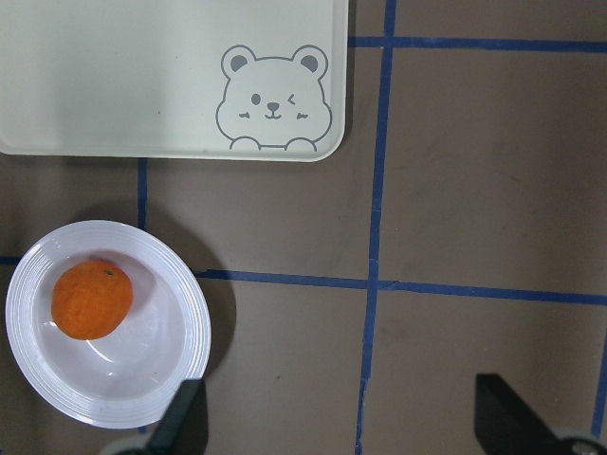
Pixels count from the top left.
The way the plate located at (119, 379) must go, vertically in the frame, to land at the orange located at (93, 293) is up.
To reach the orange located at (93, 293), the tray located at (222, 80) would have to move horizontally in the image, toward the left.
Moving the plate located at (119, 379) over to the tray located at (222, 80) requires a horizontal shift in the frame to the right.
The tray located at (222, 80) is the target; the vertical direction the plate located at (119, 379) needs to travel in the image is up.
